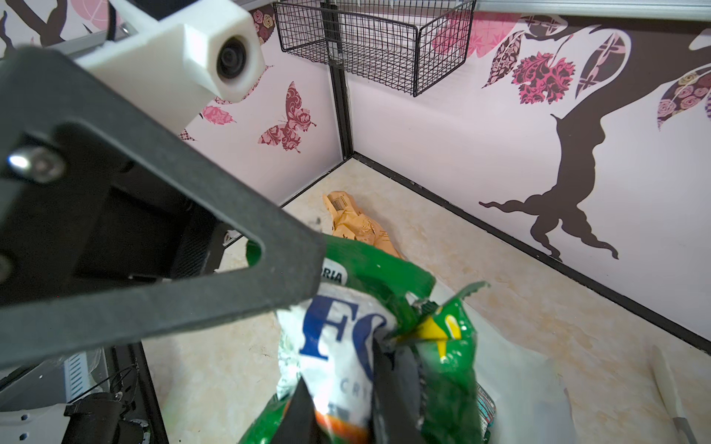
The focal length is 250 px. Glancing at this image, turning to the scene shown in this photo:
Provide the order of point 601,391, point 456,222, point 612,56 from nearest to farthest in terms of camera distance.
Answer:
1. point 612,56
2. point 601,391
3. point 456,222

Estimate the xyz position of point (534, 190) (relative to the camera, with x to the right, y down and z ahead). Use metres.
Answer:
(0.392, -0.039, 0.515)

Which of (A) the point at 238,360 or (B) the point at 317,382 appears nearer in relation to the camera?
(B) the point at 317,382

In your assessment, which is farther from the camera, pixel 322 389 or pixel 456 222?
pixel 456 222

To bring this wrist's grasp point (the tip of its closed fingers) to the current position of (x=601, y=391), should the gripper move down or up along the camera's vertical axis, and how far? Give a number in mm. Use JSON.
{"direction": "down", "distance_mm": 209}

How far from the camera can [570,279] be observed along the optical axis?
49.5 centimetres

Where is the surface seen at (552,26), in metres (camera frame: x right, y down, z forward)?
(0.309, -0.256, 0.369)

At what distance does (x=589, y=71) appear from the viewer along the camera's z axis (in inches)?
14.46

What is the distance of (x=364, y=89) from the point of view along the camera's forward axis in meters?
0.701

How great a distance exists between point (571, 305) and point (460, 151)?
0.355 meters

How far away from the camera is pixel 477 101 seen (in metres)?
0.503

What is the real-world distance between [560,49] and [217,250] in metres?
0.526

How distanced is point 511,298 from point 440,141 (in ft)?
1.173

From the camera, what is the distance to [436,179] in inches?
27.00

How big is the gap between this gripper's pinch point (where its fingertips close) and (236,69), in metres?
0.130

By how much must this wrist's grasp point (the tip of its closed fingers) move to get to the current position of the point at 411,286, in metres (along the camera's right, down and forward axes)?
(0.026, -0.023, 0.000)

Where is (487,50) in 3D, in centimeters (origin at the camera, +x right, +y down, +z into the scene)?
(25.4, -26.9, 44.4)

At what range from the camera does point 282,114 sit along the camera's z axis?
67.8cm

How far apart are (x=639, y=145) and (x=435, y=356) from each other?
0.523m

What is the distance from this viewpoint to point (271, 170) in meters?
0.734

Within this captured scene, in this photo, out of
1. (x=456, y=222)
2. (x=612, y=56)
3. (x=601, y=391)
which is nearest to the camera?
(x=612, y=56)

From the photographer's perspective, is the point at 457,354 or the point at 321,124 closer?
the point at 457,354

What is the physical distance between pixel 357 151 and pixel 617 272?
0.696 meters

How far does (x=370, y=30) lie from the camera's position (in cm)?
55.1

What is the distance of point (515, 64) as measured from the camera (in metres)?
0.426

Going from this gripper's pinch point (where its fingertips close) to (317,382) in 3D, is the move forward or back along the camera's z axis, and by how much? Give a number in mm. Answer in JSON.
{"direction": "back", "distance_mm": 32}
